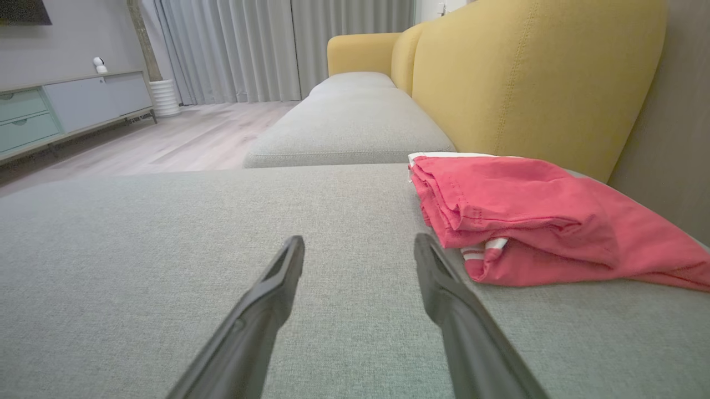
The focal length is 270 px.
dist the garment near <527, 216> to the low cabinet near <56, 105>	2.83 m
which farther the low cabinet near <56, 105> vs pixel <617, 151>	The low cabinet near <56, 105>
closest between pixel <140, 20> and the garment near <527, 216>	The garment near <527, 216>
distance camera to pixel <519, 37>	0.49 m
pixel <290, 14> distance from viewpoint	3.18 m
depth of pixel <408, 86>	1.64 m
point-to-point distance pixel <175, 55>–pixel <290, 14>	1.57 m
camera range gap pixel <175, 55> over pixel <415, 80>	1.95 m
